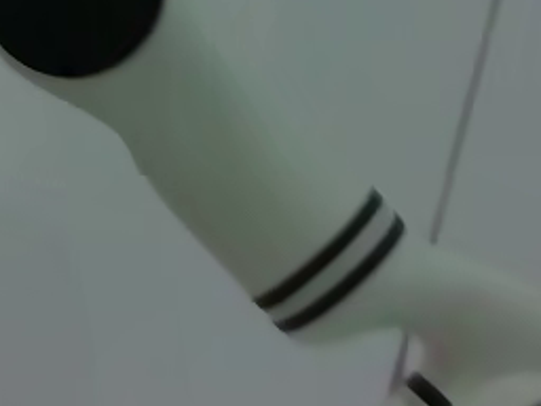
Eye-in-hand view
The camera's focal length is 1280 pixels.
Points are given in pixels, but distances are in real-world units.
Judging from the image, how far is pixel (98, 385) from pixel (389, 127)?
23.5 centimeters
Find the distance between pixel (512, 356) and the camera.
49.3 centimeters
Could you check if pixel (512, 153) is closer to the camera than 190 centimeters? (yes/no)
yes
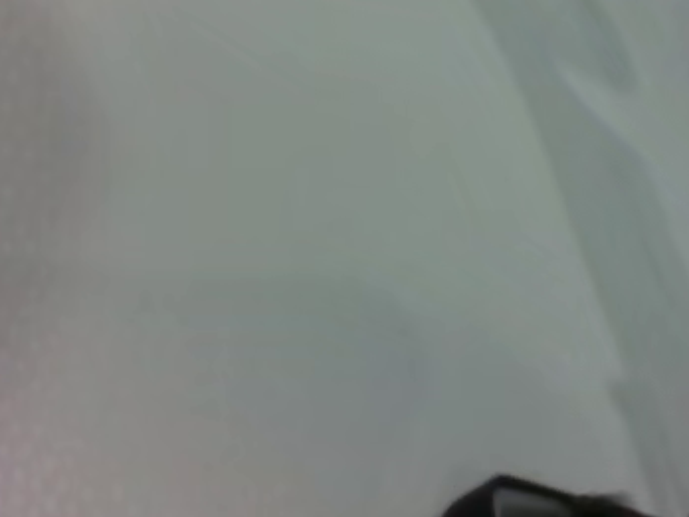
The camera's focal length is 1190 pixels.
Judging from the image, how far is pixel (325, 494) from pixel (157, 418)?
3.0 centimeters
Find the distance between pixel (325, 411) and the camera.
19.2 centimeters
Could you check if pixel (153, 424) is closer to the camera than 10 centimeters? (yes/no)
no
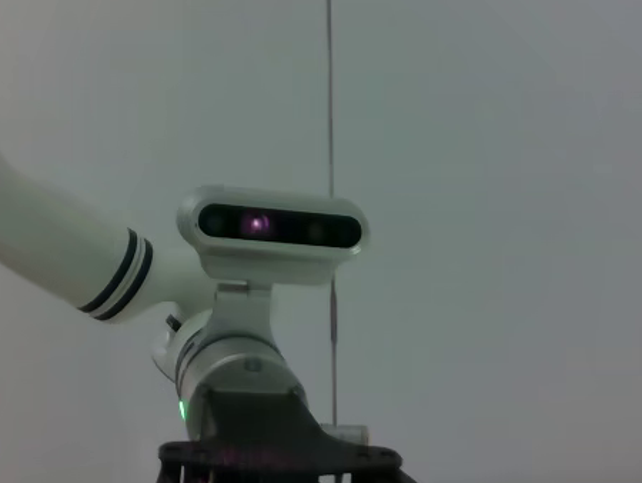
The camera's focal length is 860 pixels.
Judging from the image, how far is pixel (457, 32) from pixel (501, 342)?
29.3 centimeters
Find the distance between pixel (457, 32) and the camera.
79.7 centimeters
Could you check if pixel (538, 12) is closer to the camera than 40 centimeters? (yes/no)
no
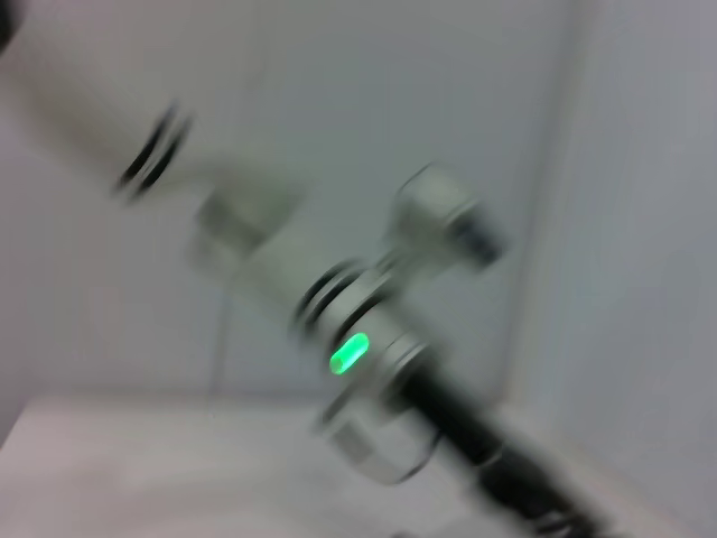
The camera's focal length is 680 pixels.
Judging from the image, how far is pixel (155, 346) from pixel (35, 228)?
18.0 centimeters
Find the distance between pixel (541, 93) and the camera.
88.3 centimeters
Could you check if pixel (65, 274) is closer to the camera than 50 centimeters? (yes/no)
no
